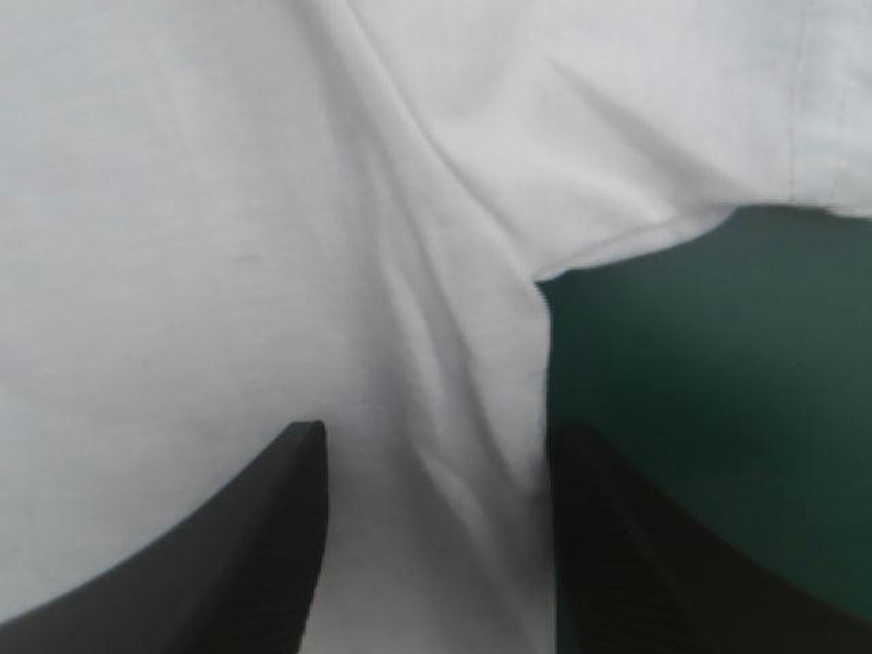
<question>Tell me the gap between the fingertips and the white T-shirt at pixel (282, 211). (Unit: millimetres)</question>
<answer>approx. 55 millimetres</answer>
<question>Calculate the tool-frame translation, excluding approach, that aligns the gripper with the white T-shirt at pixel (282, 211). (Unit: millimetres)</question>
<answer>29 millimetres to the left; 44 millimetres up</answer>
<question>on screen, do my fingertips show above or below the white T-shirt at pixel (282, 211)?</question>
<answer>below</answer>
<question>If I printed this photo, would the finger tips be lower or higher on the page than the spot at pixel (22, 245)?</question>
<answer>lower</answer>
